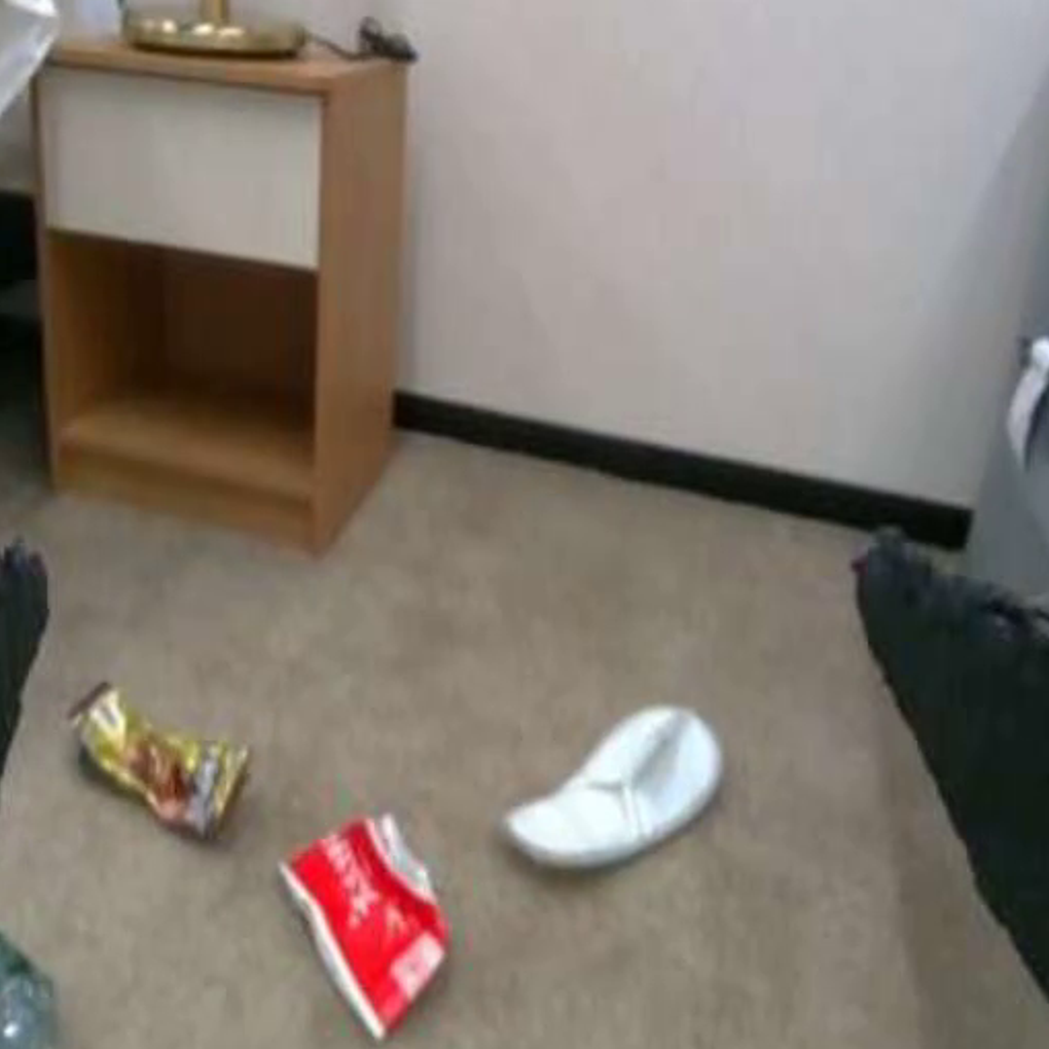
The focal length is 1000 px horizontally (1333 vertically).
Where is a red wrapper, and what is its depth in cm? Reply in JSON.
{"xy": [371, 916], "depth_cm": 78.9}
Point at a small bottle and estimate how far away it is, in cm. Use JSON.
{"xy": [1, 1008], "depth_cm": 66.0}
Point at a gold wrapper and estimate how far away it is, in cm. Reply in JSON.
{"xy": [163, 755], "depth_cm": 92.2}
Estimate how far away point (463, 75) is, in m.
1.427
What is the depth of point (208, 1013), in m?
0.744
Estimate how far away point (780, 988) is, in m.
0.795
